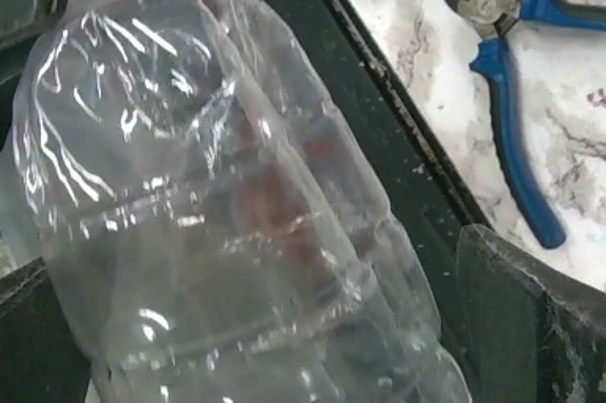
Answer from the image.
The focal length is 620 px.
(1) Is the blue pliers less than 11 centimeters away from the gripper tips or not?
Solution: No
